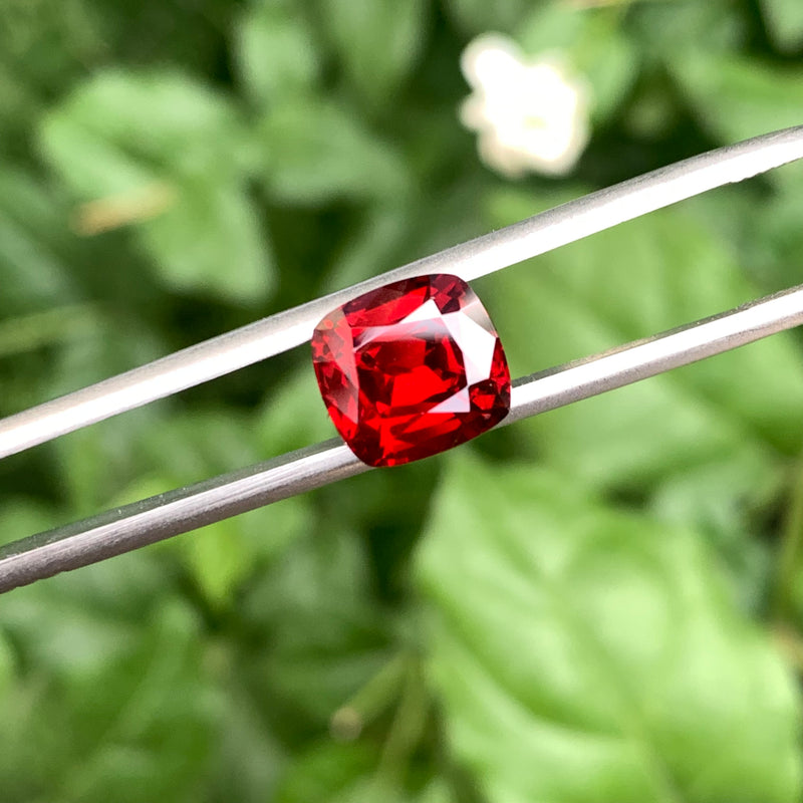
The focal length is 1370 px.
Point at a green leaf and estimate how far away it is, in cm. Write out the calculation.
Position in the image: (164, 178)
Edges: (83, 85), (266, 292)
Apparent span = sqrt((266 - 83)**2 + (292 - 85)**2) = 276 px
True span ~ 2.5 cm
Distance from the camera = focal length * true span / apparent span = 1370 * 2.5 / 276 = 12.4 cm
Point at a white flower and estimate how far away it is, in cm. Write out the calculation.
Position in the image: (523, 108)
Edges: (472, 42), (570, 169)
Apparent span = sqrt((570 - 472)**2 + (169 - 42)**2) = 160 px
True span ~ 1.4 cm
Distance from the camera = focal length * true span / apparent span = 1370 * 1.4 / 160 = 12.0 cm
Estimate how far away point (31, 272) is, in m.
0.136
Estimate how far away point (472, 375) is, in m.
0.070
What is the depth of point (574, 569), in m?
0.099
